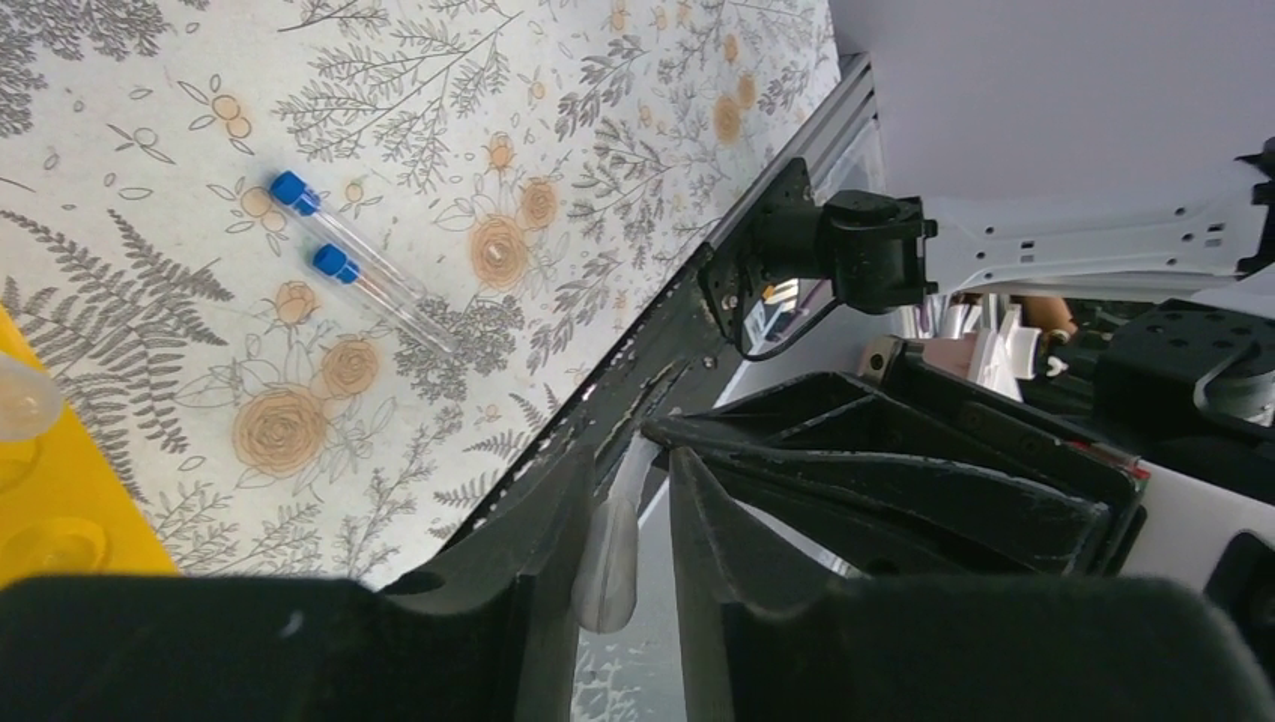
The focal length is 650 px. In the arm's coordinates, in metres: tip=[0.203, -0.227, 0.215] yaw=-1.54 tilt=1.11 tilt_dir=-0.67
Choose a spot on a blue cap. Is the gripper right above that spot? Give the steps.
Blue cap: at (289, 188)
Where the gripper would land: (257, 375)
Offset right in the picture ~ 0.011 m
Offset up in the picture ~ 0.078 m
Picture right, in the arm's axes = (cos(yaw), sin(yaw)) = (cos(-1.54), sin(-1.54)) = (0.031, -1.000)
Picture up, in the arm's axes = (-sin(yaw), cos(yaw)) = (1.000, 0.031)
Move = offset right * picture right + offset up * picture up = 0.011 * (0.031, -1.000) + 0.078 * (1.000, 0.031) = (0.078, -0.009) m
Goal = tip + move = (0.203, -0.227) + (0.078, -0.009) = (0.281, -0.236) m
Distance to move = sqrt(0.078**2 + (-0.009)**2) = 0.079 m
Lined up (within 0.02 m)? 0.079 >= 0.02, so no
